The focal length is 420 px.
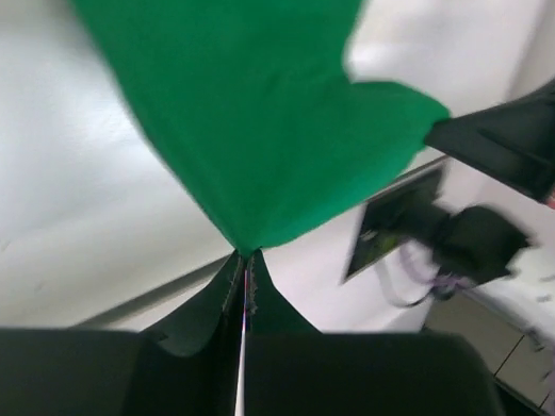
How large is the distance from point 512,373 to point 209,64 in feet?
11.360

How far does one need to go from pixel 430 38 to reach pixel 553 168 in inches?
8.91

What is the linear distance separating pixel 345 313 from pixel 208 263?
0.326 m

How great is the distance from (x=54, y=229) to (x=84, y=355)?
0.797 feet

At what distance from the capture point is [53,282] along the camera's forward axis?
261 mm

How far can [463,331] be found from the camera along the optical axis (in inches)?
125.03

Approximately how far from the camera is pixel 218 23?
0.806 ft

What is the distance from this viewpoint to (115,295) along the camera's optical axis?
301 millimetres

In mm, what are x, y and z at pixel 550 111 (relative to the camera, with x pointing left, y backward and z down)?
(-174, -270, -62)

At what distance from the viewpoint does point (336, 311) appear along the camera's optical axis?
1.937ft

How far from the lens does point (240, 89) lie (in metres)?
0.251

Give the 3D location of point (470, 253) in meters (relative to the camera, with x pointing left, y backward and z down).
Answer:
(-0.216, -0.475, 0.051)

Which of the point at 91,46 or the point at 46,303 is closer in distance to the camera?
the point at 91,46

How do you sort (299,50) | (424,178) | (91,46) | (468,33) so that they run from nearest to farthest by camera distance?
(91,46) → (299,50) → (468,33) → (424,178)

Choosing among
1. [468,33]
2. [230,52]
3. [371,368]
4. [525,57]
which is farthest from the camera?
[525,57]

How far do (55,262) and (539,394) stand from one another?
11.433 feet

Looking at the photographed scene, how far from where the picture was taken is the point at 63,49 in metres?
0.203

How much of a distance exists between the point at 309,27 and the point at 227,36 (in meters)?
0.071

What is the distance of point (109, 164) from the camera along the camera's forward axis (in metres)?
0.250

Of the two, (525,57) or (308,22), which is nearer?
(308,22)

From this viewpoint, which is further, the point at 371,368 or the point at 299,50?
the point at 299,50

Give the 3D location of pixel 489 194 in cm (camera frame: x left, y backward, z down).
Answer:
(-38.9, -77.7, -2.5)

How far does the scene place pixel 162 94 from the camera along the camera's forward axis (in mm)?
225
